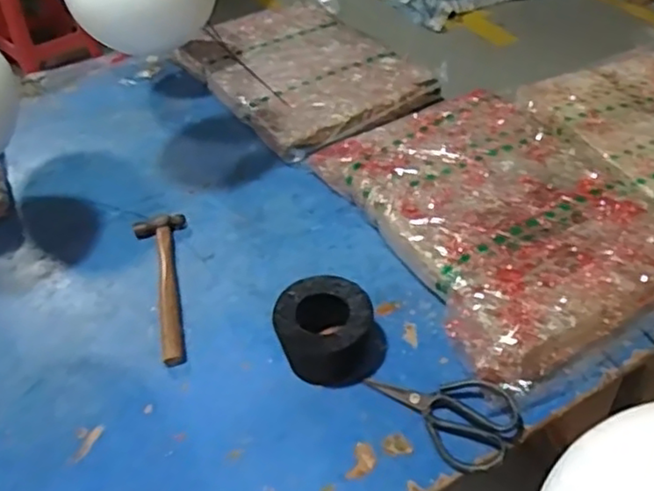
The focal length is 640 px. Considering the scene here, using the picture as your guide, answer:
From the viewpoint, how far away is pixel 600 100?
1.213 meters

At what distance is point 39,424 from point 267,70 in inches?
31.16

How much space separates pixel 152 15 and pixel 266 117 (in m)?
0.342

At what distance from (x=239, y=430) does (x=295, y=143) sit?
0.537m

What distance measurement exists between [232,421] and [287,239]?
12.87 inches

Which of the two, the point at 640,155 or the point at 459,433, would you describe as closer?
the point at 459,433

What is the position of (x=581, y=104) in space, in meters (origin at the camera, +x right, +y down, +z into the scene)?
(0.496, -0.273, 1.204)

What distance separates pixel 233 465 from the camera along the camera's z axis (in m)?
0.747

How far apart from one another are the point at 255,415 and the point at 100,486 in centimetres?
17.8

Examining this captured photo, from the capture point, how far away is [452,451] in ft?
2.321

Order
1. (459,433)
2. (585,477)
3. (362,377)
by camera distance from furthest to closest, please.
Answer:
(362,377) > (459,433) > (585,477)

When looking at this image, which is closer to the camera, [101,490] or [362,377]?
[101,490]

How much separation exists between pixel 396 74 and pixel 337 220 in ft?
1.352

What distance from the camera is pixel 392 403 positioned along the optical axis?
77.3 cm

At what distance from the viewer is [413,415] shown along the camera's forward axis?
2.487 feet

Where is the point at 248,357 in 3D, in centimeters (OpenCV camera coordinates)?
(-9.9, 14.2, 85.1)

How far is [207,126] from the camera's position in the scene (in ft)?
4.249

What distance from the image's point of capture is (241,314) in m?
0.903

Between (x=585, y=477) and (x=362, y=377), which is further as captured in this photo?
(x=362, y=377)

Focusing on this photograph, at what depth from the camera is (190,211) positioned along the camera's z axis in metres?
1.074

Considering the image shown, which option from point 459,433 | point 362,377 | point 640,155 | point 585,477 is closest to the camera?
point 585,477

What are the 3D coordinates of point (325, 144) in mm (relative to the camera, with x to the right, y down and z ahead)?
(-2, -183, 1154)

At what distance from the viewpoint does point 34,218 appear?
1.110 meters
